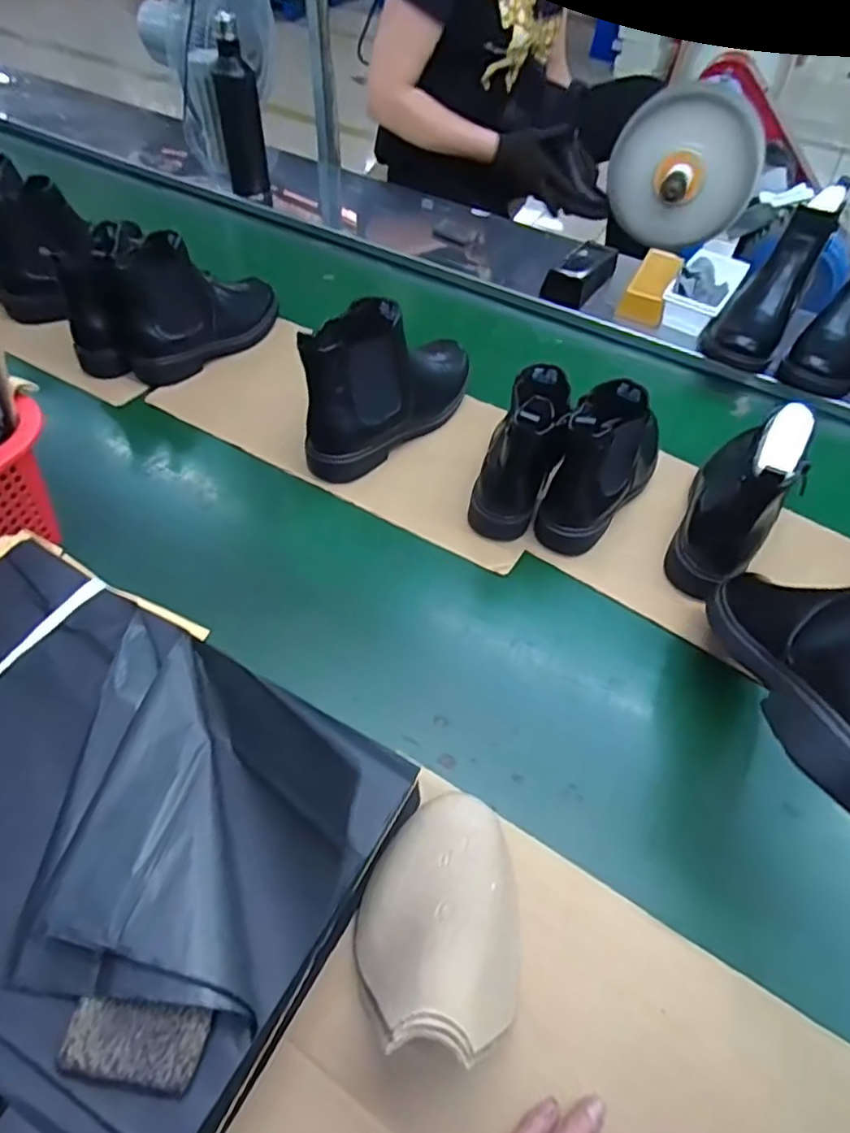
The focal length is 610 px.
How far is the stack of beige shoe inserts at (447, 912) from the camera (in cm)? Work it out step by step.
Opposite edges: (461, 791), (461, 1064)
Actual span: about 17.1 cm
Apparent span = 1064 - 791 = 273 px
Distance from the camera = focal length * actual span / apparent span = 610 * 17.1 / 273 = 38.2 cm
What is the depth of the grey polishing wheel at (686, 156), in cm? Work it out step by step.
Opposite edges: (680, 84), (680, 253)
Actual span: about 31.1 cm
Apparent span = 253 - 84 = 169 px
Distance from the camera = focal length * actual span / apparent span = 610 * 31.1 / 169 = 112.3 cm
